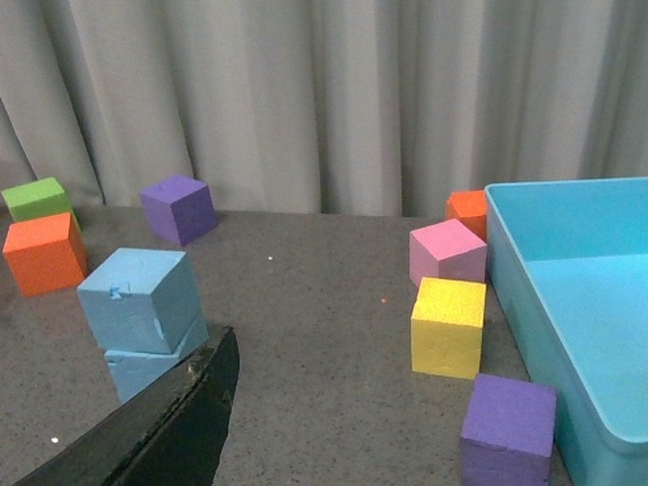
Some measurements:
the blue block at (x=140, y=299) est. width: 3.4 inches
